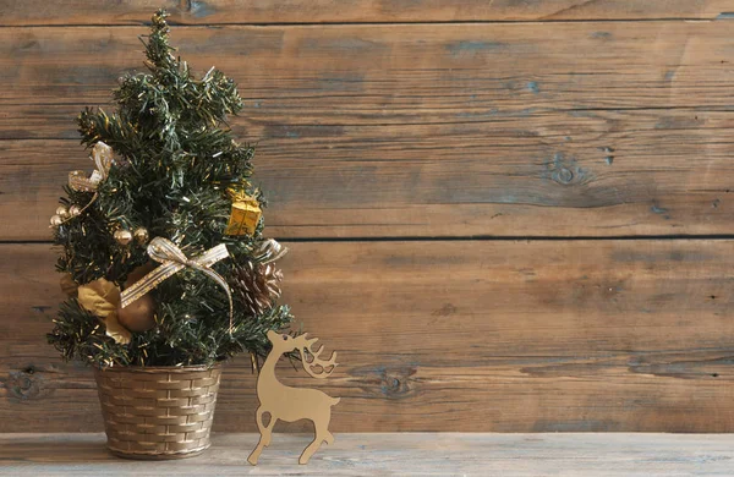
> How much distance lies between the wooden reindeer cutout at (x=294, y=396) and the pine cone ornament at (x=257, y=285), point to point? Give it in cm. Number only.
9.6
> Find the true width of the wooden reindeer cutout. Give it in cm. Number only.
6.2
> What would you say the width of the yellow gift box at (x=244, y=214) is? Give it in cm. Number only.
2.3
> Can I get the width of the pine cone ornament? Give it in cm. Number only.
4.1
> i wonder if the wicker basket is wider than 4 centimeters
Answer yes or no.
yes
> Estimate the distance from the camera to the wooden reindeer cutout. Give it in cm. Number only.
97.2
